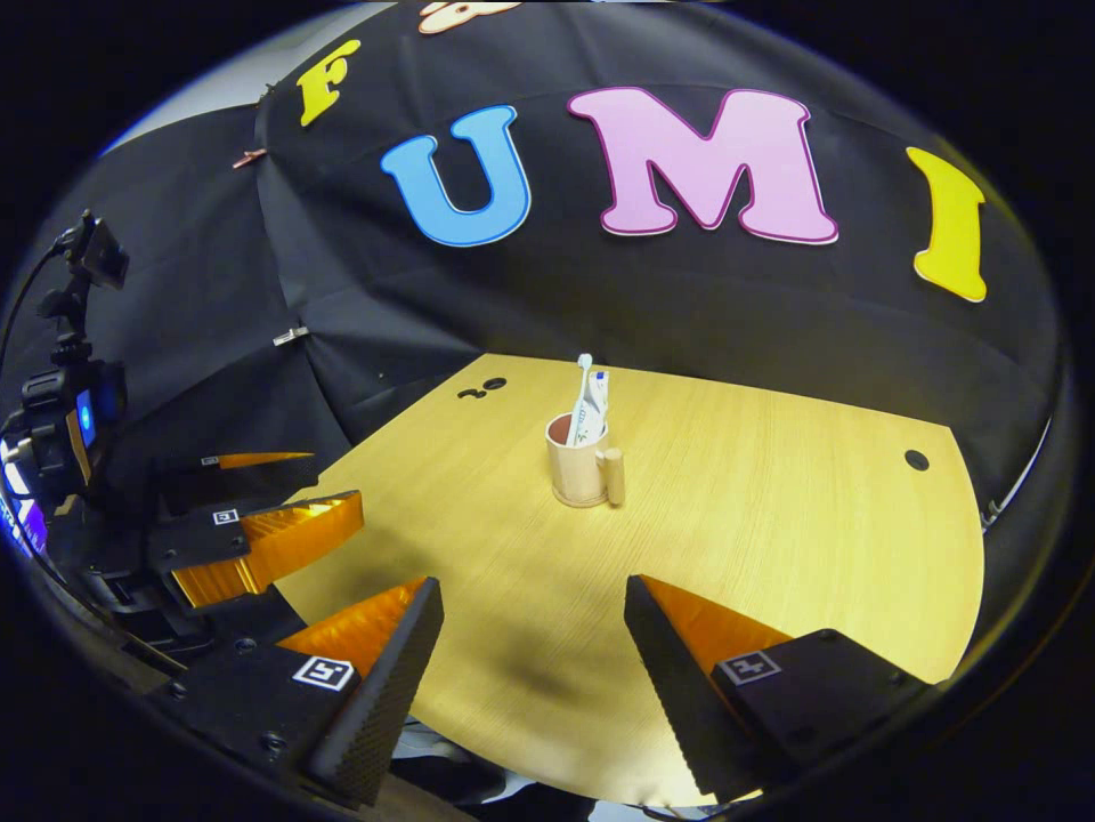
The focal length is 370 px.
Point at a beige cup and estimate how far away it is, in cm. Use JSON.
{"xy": [589, 464], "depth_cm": 44.0}
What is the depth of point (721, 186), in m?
0.36
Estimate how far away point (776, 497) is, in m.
0.41
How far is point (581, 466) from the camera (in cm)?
44.0
